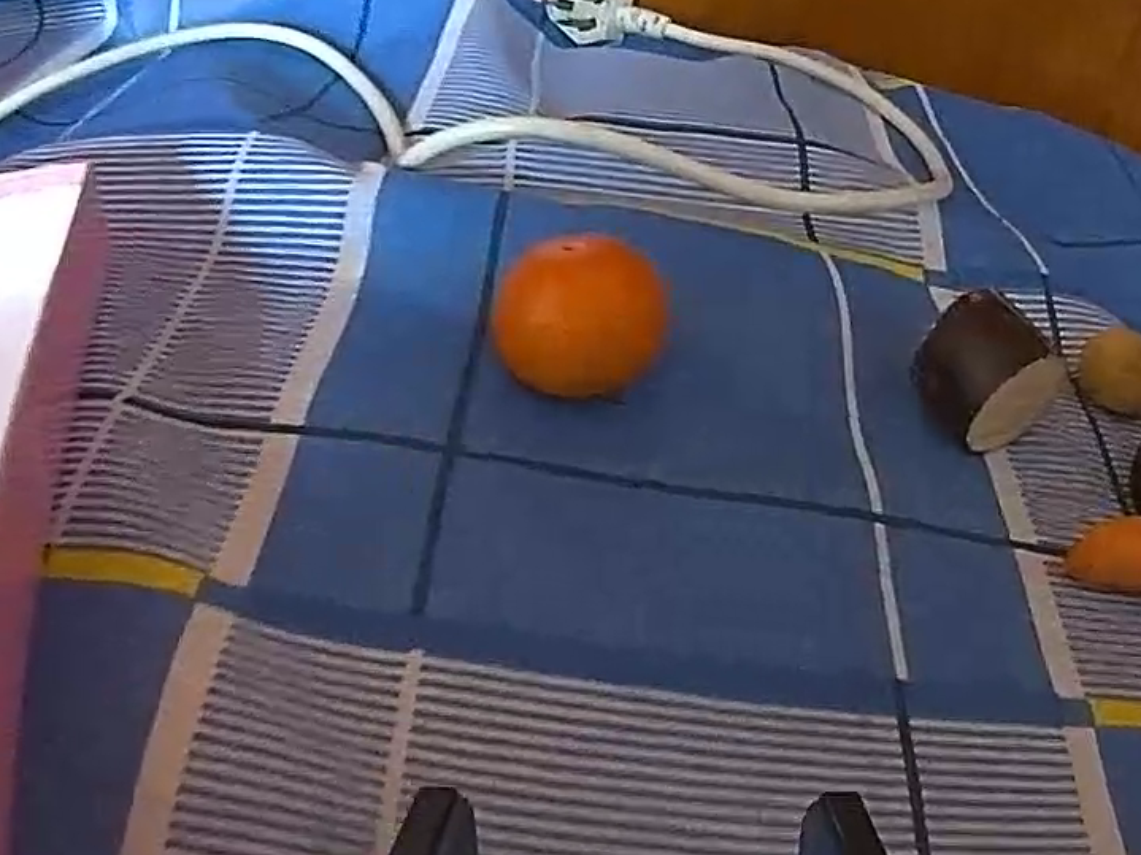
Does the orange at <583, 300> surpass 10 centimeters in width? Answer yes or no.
No.
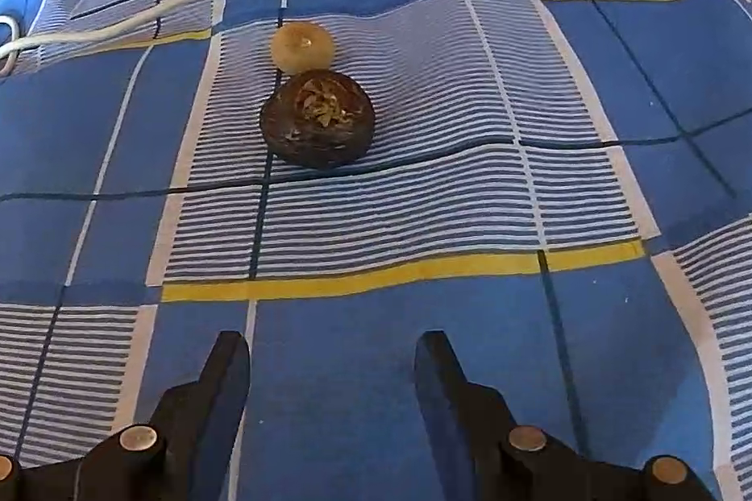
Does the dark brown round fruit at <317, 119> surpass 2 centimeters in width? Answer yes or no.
Yes.
